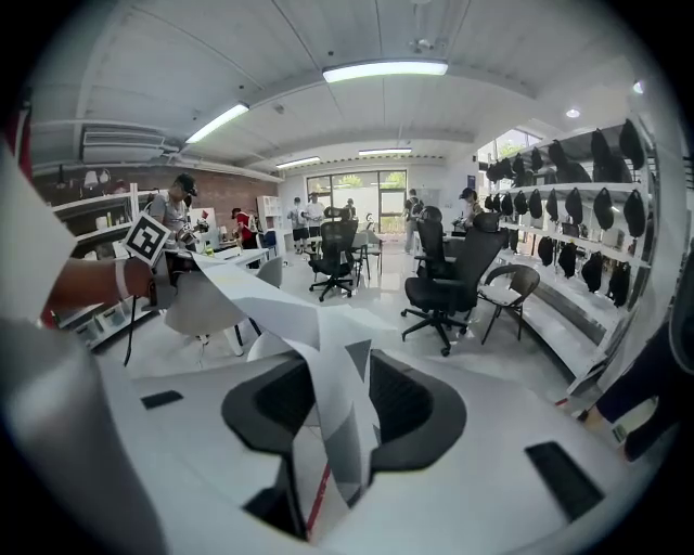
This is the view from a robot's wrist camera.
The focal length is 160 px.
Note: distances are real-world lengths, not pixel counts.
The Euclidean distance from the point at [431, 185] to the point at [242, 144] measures 5.02 meters.
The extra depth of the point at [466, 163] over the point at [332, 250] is 1.77 meters.
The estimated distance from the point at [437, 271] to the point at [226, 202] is 4.85 meters.
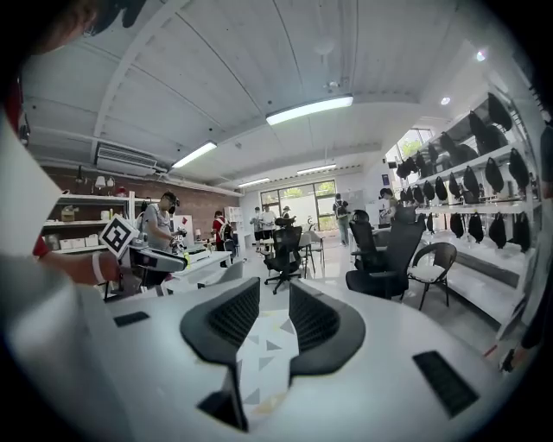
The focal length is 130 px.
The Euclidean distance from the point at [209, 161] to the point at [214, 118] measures 1.52 meters.
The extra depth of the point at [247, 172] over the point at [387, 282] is 3.29 meters.
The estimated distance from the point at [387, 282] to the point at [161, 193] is 4.76 meters.
